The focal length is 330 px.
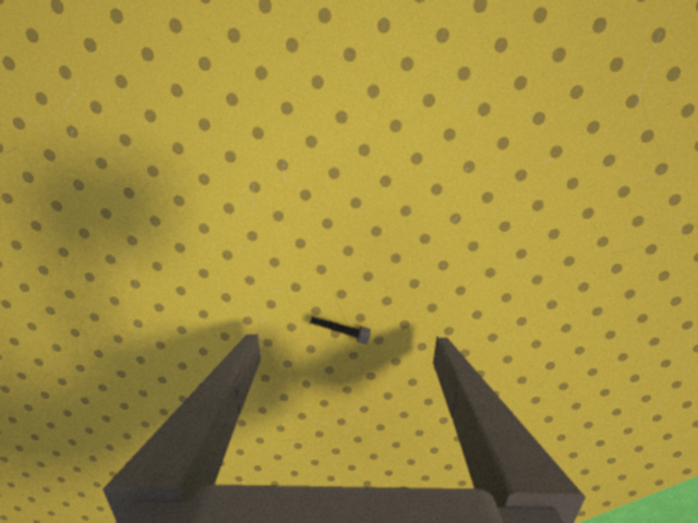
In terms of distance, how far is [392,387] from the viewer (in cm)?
17.1

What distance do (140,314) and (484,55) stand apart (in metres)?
0.187

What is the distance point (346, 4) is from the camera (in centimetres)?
11.8

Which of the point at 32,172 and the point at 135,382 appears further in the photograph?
the point at 135,382

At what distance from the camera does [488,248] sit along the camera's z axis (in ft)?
0.477

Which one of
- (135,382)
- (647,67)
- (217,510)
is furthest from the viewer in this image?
(135,382)

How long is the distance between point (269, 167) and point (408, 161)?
0.057 metres

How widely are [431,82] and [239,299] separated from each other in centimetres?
12.4

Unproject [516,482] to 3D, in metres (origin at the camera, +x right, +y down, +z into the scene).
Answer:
(0.041, 0.054, 0.080)

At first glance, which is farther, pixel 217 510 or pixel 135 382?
pixel 135 382

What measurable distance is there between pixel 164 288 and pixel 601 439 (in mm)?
239

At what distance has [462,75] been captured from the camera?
124mm

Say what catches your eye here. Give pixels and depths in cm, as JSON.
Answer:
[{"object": "bolt", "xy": [344, 329], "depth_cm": 15.5}]

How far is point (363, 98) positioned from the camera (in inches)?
5.01

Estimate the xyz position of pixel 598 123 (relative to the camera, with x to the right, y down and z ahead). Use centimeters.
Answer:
(9.6, -5.3, 12.8)

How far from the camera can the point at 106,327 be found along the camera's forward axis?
0.165m

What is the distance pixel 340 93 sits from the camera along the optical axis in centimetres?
12.7

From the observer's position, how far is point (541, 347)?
0.161m
